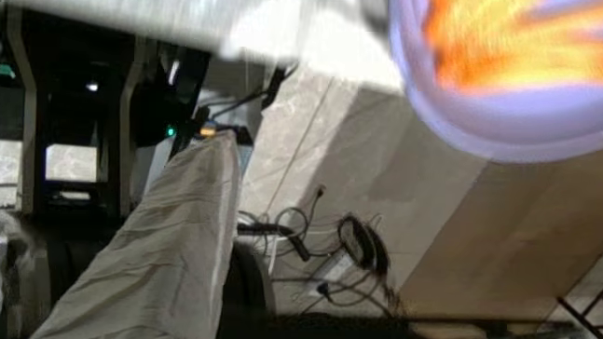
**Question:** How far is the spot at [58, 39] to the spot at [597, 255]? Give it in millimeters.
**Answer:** 2006 millimeters

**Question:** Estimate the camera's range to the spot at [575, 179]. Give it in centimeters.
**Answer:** 182.0 centimeters

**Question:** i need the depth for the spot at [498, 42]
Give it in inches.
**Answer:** 8.7 inches

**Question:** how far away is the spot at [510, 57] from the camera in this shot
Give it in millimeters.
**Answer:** 226 millimeters

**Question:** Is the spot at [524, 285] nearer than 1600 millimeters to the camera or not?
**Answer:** no

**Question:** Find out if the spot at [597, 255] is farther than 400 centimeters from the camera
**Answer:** no

